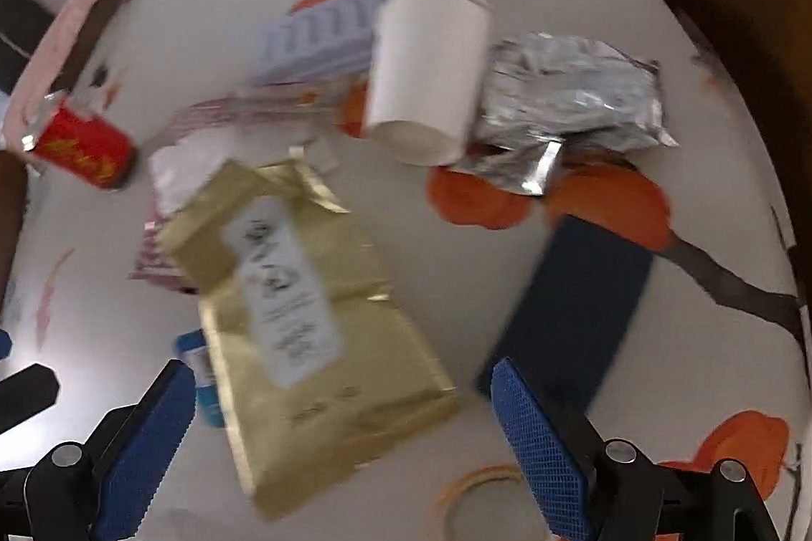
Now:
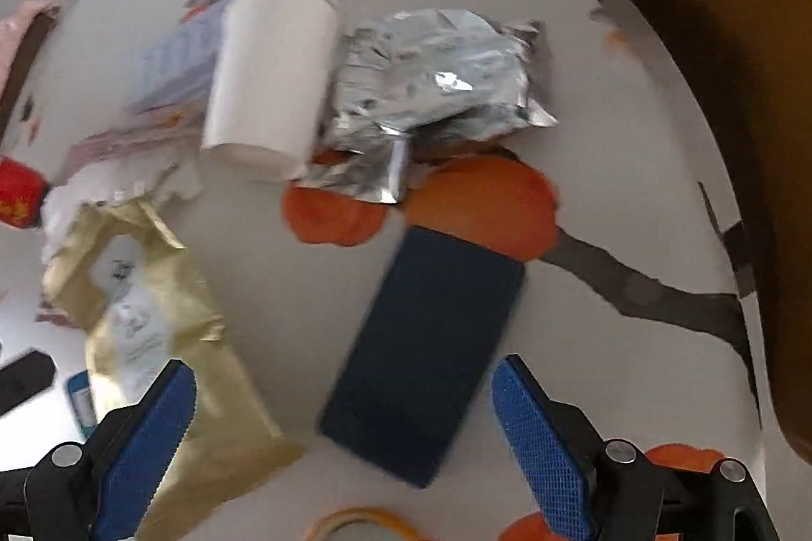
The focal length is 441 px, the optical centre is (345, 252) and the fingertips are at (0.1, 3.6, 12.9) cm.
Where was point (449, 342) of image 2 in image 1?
[594, 314]
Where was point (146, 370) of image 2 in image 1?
[295, 329]
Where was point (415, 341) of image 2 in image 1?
[565, 312]
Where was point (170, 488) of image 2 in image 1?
[312, 449]
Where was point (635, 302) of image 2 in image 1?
[726, 294]
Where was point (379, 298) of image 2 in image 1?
[539, 272]
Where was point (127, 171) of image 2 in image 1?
[252, 139]
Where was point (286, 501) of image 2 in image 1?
[428, 460]
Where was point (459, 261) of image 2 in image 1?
[601, 248]
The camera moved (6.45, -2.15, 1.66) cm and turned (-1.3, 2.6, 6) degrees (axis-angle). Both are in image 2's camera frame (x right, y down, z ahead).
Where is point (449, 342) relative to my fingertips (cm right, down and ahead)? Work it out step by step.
In image 1: (594, 314)
Lens distortion: too large to triangulate
Depth ≈ 16.1 cm
Right of the camera ≈ 3.9 cm
Down from the camera ≈ 3.4 cm
From the fingertips = (right, down, depth) − fingertips = (3.9, 3.4, 16.1) − (0.1, 3.6, 12.9) = (3.8, -0.2, 3.2) cm
Between the fingers? no
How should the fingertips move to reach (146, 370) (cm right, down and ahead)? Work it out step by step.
In image 1: (295, 329)
Lens distortion: too large to triangulate
Depth ≈ 18.5 cm
Right of the camera ≈ -9.3 cm
Down from the camera ≈ 5.5 cm
From the fingertips = (right, down, depth) − fingertips = (-9.3, 5.5, 18.5) − (0.1, 3.6, 12.9) = (-9.4, 1.9, 5.6) cm
Between the fingers? no
